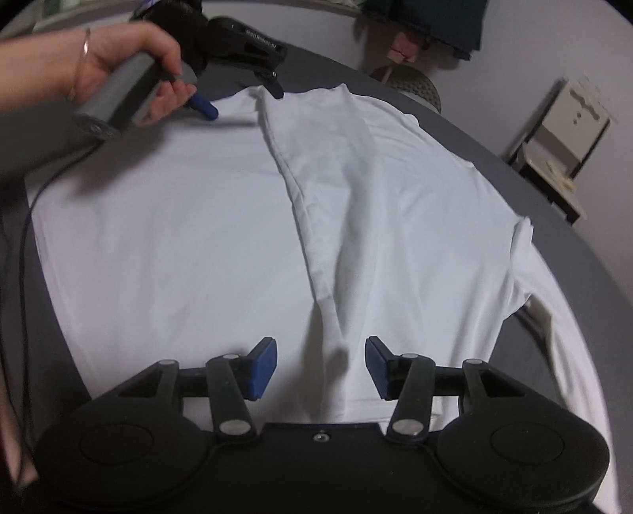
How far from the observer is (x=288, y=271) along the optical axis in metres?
0.209

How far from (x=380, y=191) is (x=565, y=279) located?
13.75 inches

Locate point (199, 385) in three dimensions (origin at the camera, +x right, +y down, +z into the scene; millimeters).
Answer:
(-39, 35, 83)

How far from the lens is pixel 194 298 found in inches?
6.96

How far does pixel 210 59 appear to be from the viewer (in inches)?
8.32

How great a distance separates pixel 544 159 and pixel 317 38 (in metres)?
1.290

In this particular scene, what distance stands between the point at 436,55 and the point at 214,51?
165.5cm

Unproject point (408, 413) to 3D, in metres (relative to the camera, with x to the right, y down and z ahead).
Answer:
(0.020, 0.032, 0.062)

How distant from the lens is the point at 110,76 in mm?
134

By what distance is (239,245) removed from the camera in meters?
0.209

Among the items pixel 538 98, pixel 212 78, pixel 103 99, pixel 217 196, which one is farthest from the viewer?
pixel 538 98

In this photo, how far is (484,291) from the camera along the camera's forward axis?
26.4 cm

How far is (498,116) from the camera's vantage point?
50.64 inches

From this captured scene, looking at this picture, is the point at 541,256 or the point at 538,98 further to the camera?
the point at 538,98

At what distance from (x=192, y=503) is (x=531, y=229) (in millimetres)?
496

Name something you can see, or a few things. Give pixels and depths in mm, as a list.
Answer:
- white shirt [178,237]: 196 mm

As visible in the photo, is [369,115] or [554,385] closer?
[554,385]

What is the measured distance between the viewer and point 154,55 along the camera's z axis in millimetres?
147
